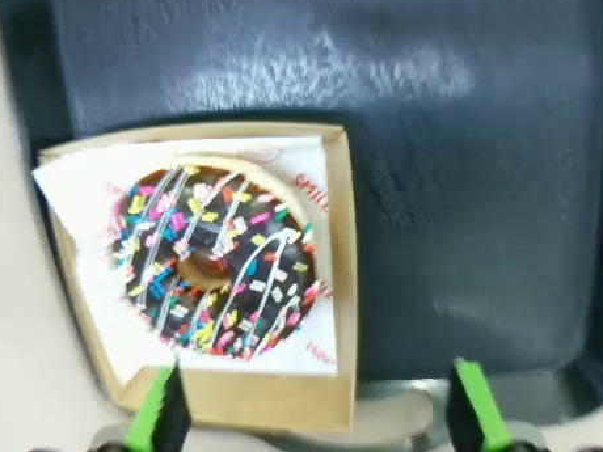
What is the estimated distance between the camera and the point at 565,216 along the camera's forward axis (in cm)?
19.9

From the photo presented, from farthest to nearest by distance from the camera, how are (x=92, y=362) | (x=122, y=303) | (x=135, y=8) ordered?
(x=92, y=362) → (x=122, y=303) → (x=135, y=8)

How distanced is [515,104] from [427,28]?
1.94 inches

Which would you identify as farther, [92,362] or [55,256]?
[92,362]

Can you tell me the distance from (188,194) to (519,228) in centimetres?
14.7

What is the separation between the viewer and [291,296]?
18.7cm

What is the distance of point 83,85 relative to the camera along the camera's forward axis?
207mm

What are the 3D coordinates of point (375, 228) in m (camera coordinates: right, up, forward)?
(0.034, -0.001, 0.214)

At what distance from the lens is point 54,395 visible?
0.302 metres

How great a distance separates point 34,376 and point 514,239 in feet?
1.068

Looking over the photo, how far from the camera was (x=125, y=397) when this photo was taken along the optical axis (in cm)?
24.1

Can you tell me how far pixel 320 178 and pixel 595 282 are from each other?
0.149 m

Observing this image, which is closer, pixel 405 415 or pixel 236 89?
pixel 236 89

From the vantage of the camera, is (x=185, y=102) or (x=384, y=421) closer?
(x=185, y=102)

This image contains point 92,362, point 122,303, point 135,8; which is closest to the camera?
point 135,8

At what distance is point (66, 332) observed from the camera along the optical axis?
27.6 centimetres

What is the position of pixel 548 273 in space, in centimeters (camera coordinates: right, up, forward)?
(12.0, -2.2, 21.0)

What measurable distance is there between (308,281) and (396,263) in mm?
51

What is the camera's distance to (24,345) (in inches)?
11.35

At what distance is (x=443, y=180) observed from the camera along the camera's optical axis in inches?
7.93

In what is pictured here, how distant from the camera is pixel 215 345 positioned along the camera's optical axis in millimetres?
201

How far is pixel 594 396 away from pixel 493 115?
15.5 cm

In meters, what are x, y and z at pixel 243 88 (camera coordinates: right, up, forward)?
(-0.025, 0.059, 0.198)
